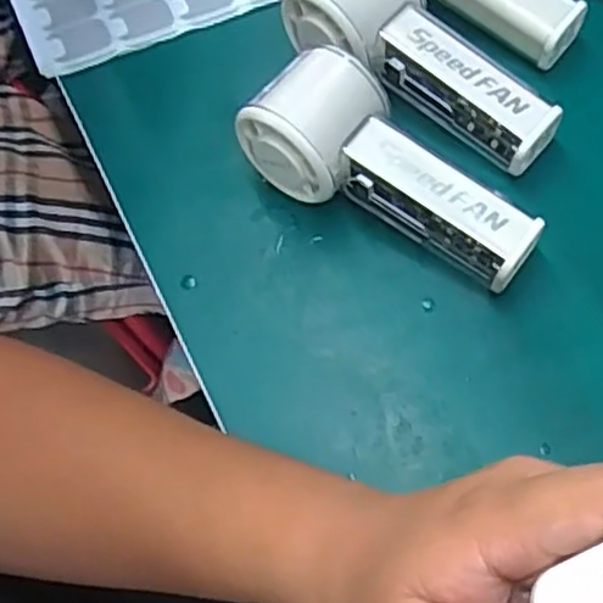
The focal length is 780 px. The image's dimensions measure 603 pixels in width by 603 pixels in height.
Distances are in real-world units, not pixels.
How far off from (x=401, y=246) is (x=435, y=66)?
3.77 inches

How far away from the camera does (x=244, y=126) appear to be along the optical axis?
39.5 cm

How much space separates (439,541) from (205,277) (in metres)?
0.24

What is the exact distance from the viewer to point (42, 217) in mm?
666

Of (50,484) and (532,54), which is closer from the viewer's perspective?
(50,484)

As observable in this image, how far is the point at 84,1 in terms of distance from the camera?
50.2cm

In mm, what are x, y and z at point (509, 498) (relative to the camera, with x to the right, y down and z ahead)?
(57, 54, 202)

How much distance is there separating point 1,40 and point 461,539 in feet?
2.51

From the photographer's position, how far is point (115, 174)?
452mm

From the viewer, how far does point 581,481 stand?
0.19 m

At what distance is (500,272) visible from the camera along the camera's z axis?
363mm

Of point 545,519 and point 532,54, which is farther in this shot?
point 532,54

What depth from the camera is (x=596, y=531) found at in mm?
183

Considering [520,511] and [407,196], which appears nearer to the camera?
[520,511]

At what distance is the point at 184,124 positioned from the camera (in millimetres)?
456

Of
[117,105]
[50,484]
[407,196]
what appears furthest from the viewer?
[117,105]

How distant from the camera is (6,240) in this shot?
0.67 meters

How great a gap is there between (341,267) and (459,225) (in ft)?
0.23

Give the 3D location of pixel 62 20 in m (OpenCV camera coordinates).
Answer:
(-0.132, -0.160, 0.492)

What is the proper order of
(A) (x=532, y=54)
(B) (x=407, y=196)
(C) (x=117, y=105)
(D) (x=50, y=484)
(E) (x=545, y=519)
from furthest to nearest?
(C) (x=117, y=105)
(A) (x=532, y=54)
(B) (x=407, y=196)
(D) (x=50, y=484)
(E) (x=545, y=519)

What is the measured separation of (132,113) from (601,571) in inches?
14.47

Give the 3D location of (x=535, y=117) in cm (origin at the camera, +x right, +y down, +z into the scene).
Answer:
(11.9, -9.3, 38.7)

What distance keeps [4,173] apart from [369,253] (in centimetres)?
41.6
